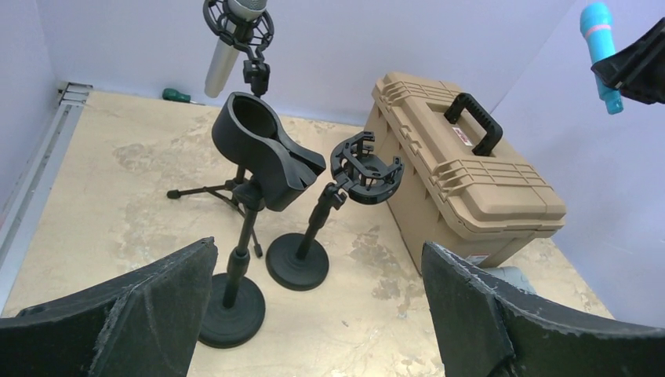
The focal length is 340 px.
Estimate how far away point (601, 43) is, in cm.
53.8
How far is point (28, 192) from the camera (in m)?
0.53
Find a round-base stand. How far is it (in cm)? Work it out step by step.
Pixel: (299, 274)
Opposite edges: (269, 248), (325, 276)
Size in the image = sqrt((325 - 269)^2 + (276 - 248)^2) = 63 px
Actual size: about 10.6 cm
Distance = focal length * actual size / size in the image = 340 * 10.6 / 63 = 57.2 cm
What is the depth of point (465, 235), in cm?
52.5
